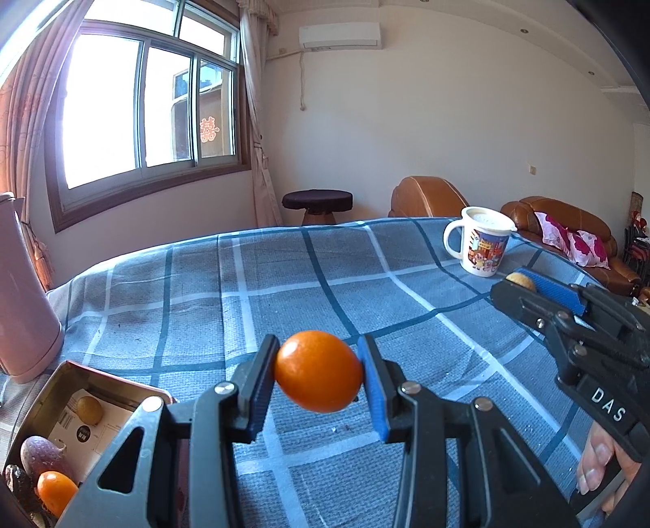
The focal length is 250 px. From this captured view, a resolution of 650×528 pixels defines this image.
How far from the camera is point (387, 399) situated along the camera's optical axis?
72 mm

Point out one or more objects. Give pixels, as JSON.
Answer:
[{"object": "single metal tin", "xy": [53, 390]}]

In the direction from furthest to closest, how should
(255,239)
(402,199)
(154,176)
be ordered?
(402,199) > (154,176) > (255,239)

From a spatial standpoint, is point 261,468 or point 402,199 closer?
point 261,468

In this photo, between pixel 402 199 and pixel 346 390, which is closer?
pixel 346 390

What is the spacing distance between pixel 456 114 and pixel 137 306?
2.66 m

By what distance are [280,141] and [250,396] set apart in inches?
101.02

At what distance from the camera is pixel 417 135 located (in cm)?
191.7

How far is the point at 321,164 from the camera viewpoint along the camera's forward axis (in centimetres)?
224.0

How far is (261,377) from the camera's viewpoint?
85 millimetres

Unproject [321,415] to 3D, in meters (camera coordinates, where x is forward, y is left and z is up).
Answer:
(0.165, -0.003, -0.102)

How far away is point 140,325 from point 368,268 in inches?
12.56

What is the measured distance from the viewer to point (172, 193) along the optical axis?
123.3 cm

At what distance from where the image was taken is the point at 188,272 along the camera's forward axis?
0.995ft

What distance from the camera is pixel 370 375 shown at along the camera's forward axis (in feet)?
0.29

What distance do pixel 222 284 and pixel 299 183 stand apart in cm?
226.8

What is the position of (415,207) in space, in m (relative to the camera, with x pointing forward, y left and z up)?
(1.326, -0.564, 0.408)

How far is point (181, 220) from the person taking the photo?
4.436 feet
